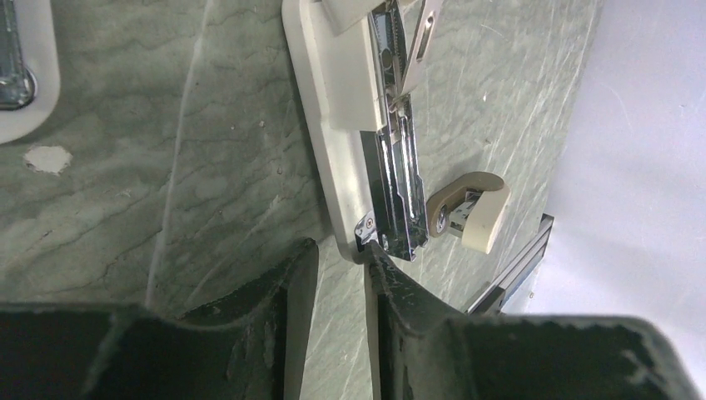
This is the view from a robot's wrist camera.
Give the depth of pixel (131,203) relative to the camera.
9.5 cm

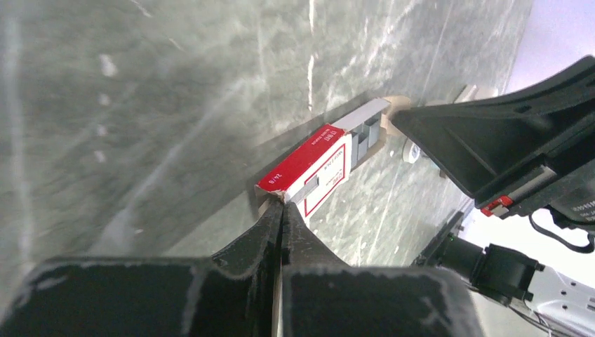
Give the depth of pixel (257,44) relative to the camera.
13.8 cm

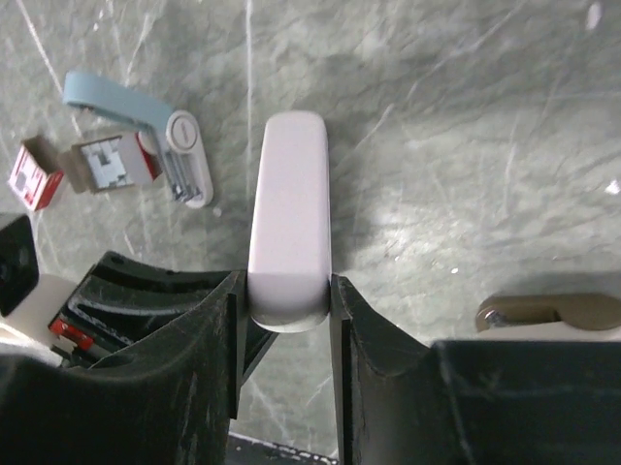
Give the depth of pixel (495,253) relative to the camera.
20.9 cm

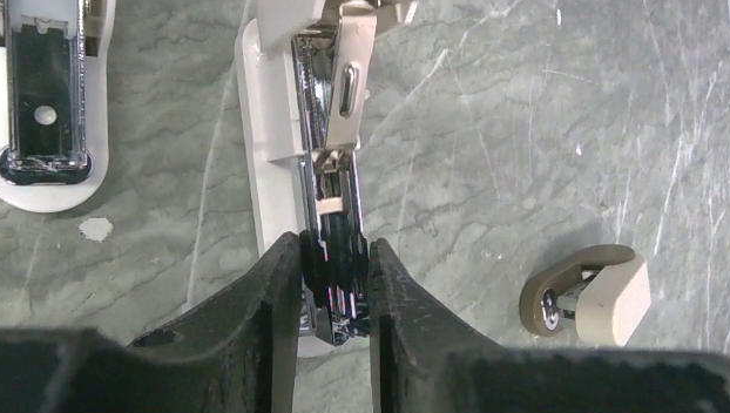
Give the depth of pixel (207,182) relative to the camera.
14.9 cm

